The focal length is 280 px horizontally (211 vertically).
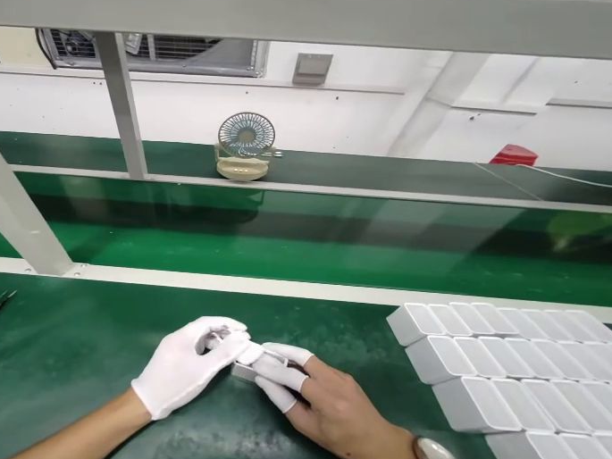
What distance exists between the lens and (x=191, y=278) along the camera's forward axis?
469mm

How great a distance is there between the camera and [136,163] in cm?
66.5

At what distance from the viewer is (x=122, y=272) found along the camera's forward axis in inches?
16.60

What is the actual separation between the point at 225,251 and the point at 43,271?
32.0 cm

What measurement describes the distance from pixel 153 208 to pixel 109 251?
16.61 inches

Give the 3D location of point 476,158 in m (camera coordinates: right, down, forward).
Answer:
(1.144, -0.659, 2.448)

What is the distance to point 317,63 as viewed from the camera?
6.020 ft

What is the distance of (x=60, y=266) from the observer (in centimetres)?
37.2

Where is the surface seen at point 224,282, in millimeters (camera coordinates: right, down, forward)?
(-139, 125, 472)

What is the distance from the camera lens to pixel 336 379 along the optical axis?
0.29 meters

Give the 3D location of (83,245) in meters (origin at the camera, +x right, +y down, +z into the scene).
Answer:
(-0.412, 0.038, 0.437)

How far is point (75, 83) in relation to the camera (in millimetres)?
1664

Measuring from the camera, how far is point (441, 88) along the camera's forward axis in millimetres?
1959

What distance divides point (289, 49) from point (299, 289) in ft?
6.51

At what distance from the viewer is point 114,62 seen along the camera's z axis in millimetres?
478

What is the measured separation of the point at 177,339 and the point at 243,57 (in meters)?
2.22
